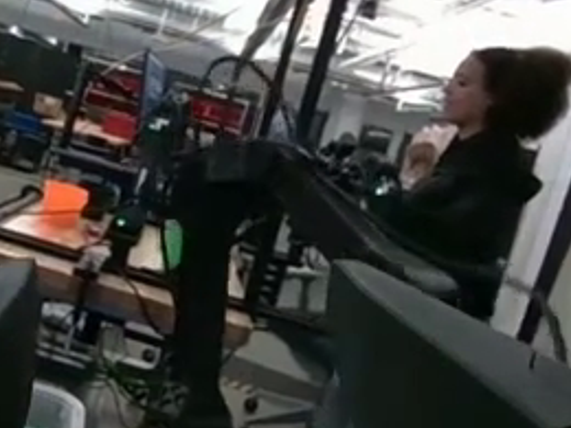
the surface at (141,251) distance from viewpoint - 1.9 m
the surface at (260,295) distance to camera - 1.9 m
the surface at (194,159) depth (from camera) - 0.7 m
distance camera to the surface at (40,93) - 5.7 m
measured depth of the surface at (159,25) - 5.8 m
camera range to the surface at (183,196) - 0.7 m
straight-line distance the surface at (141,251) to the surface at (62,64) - 4.3 m
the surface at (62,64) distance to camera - 5.7 m
